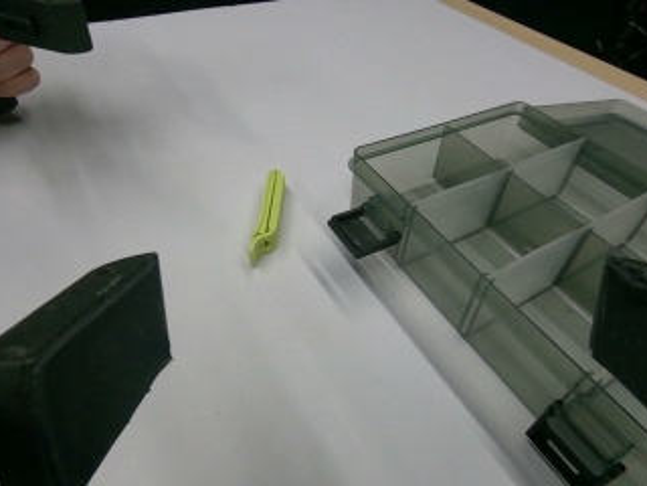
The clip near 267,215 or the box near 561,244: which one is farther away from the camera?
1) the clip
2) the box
1
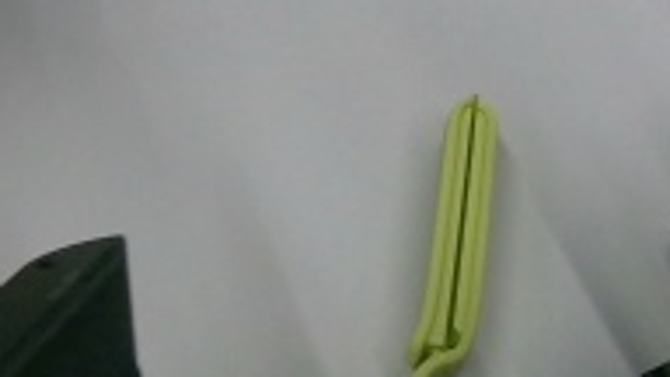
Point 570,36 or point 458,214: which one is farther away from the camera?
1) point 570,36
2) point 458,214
1
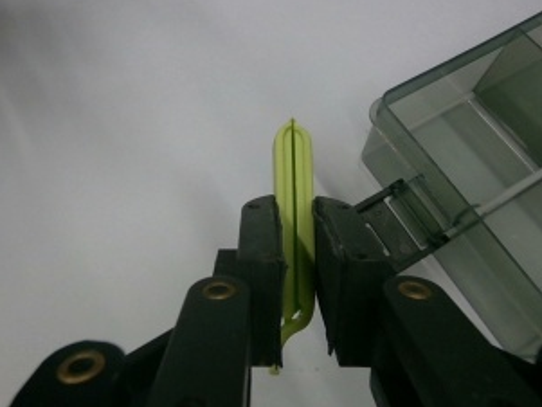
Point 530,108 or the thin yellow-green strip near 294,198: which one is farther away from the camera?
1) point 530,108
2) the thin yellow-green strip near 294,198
1
